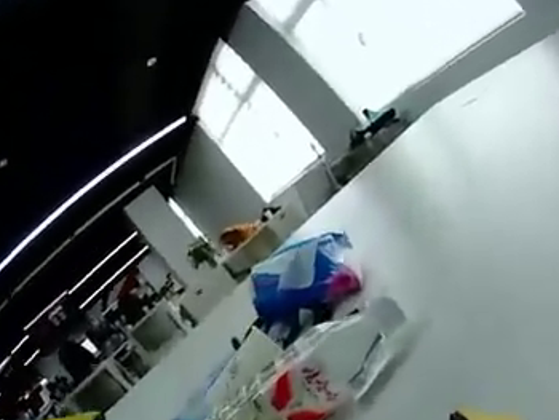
Operator: Is it pixel (371, 3) or pixel (157, 115) that's farther from the camera?
Robot: Pixel (157, 115).
Operator: How far is pixel (157, 115) away from pixel (371, 3)?
Robot: 3.58 meters.
Operator: What distance is pixel (526, 235) from the camera at?
Robot: 0.23 meters.
